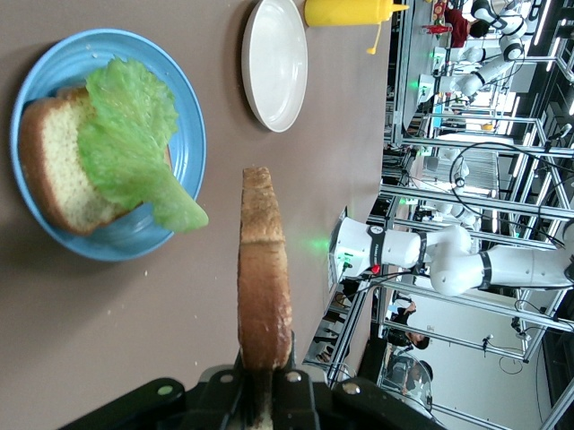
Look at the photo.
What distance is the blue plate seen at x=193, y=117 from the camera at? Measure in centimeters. 38.2 cm
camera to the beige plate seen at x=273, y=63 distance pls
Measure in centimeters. 55.0 cm
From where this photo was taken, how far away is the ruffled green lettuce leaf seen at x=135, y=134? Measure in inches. 10.9 in
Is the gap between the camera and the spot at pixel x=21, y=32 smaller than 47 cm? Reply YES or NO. YES
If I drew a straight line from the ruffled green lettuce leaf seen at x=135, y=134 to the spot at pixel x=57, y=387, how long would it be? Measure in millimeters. 237 mm
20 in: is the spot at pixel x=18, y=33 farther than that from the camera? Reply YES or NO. NO
